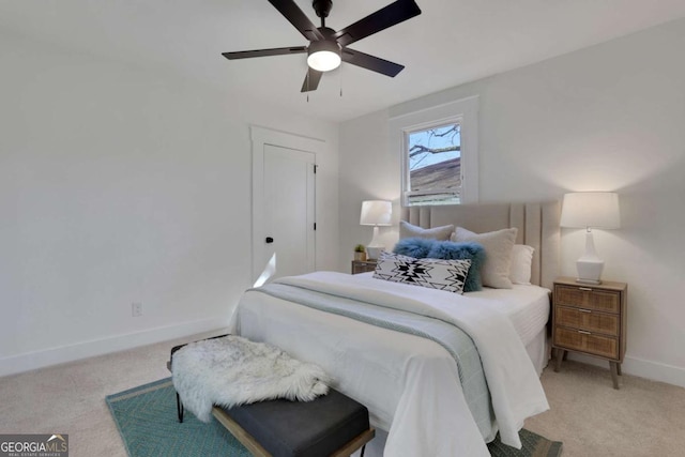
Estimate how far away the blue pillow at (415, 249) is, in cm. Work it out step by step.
Opposite edges: (396, 244), (430, 249)
Real size ≈ 30.2 cm
Size in the image = √((430 − 396)² + (249 − 244)²) = 34 px
Focal length ≈ 330 px
Depth = focal length × real size ÷ size in the image = 330 × 30.2 ÷ 34 = 293.1 cm
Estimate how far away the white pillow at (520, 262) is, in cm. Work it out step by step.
Opposite edges: (523, 244), (519, 284)
Real size ≈ 34.2 cm
Size in the image = √((523 − 519)² + (284 − 244)²) = 40 px
Depth = focal length × real size ÷ size in the image = 330 × 34.2 ÷ 40 = 282.2 cm
